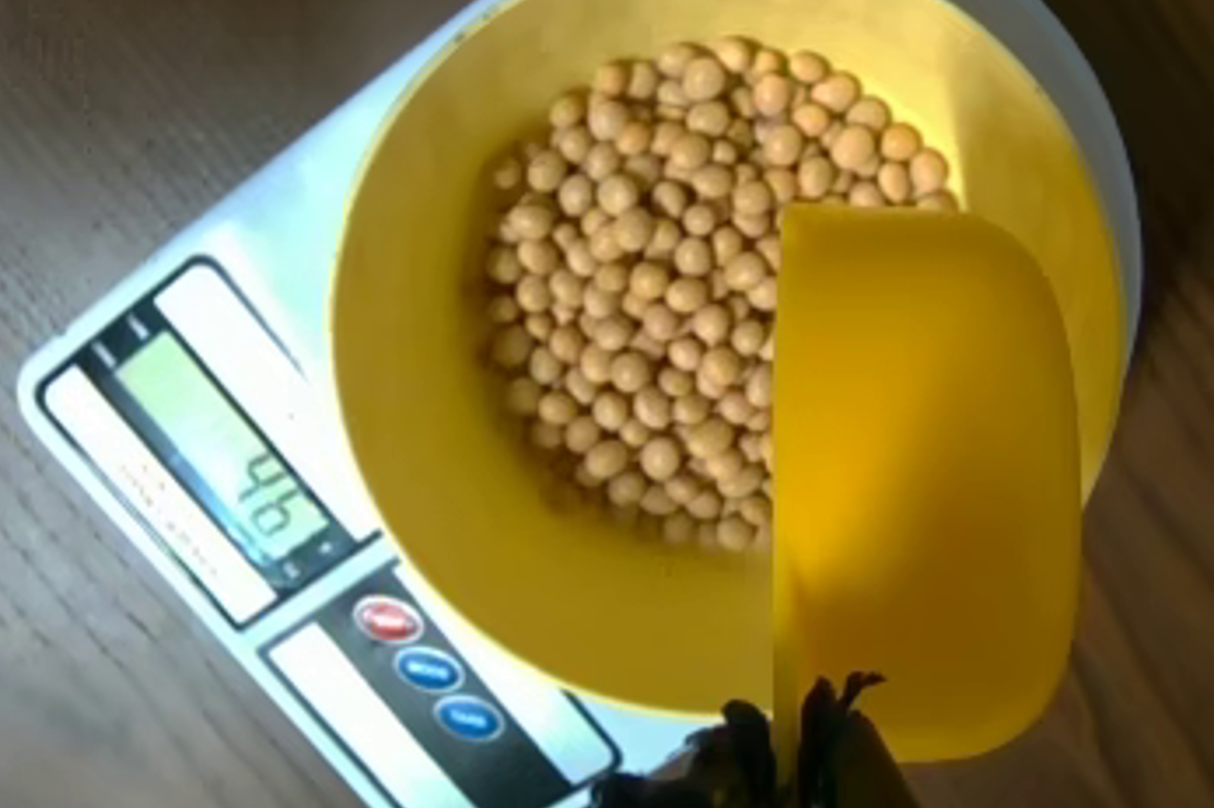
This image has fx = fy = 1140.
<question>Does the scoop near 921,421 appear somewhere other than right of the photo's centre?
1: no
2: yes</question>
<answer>1: no</answer>
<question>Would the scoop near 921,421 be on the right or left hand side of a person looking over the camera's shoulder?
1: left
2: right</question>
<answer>2: right</answer>
